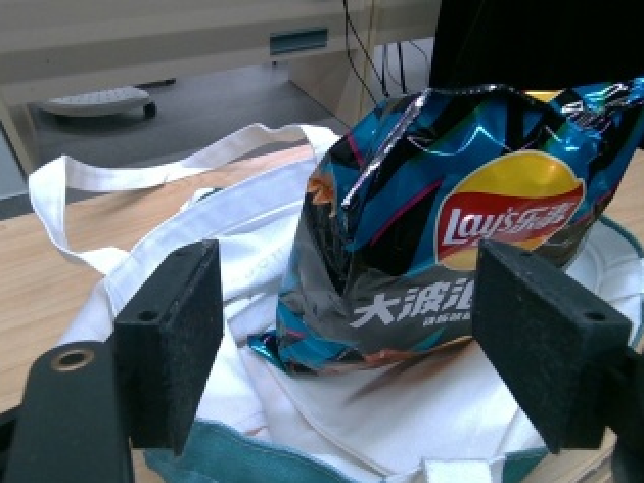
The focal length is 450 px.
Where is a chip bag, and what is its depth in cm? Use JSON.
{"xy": [465, 166], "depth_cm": 15.5}
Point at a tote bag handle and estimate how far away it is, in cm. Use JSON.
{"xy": [64, 172], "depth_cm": 32.1}
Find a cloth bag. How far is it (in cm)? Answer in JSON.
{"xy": [416, 424], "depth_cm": 22.7}
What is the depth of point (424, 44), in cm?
182.8
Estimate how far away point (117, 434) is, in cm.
5.2
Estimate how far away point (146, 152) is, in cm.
164.7
